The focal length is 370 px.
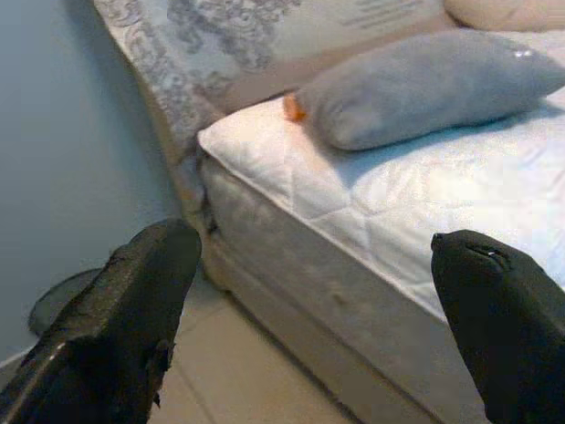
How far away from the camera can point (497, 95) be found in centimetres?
56.3

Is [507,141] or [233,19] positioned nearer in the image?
[507,141]

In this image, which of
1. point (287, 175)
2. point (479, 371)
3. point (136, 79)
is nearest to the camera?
point (479, 371)

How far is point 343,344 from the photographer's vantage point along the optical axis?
0.681m

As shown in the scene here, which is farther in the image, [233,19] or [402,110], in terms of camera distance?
[233,19]

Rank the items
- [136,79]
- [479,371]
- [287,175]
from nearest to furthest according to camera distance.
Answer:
[479,371] < [287,175] < [136,79]

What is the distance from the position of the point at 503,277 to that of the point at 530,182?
47.4cm

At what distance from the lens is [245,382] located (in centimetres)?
93.9

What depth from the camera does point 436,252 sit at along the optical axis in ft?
0.322

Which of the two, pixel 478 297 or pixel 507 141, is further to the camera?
pixel 507 141

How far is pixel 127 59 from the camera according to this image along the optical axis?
77.7 centimetres

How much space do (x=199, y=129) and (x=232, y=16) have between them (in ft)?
0.938

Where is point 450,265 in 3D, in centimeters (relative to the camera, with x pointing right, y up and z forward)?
(4.1, -1.3, 9.0)

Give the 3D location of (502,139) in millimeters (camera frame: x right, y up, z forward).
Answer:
(335, 110, 562)

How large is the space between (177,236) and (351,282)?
1.654 ft

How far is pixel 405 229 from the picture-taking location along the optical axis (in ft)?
1.549

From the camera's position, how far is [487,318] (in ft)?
0.244

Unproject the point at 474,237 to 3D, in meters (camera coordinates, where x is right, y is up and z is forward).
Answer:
(0.045, -0.006, 0.086)

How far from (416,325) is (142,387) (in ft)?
1.546

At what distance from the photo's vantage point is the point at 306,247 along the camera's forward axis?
2.131ft

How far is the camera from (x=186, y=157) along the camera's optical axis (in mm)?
912

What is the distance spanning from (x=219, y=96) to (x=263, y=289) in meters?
0.493

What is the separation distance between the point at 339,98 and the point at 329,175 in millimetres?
117
